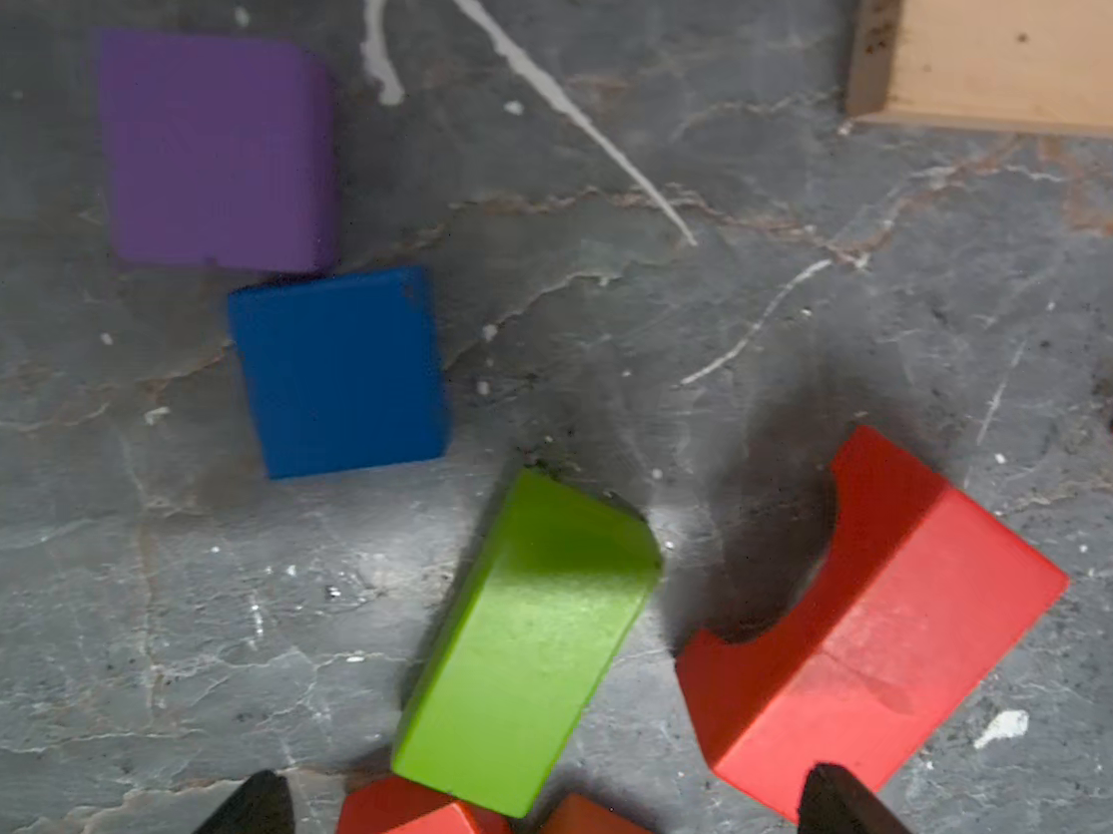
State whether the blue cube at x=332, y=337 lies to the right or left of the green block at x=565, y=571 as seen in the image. Left.
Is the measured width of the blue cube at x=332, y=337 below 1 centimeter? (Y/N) N.
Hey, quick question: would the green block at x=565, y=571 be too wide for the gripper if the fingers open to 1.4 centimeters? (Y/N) Y.
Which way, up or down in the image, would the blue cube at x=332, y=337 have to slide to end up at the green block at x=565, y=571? Down.
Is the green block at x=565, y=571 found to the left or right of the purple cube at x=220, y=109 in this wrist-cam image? Right.
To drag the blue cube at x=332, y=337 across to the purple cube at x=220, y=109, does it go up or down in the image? Up.
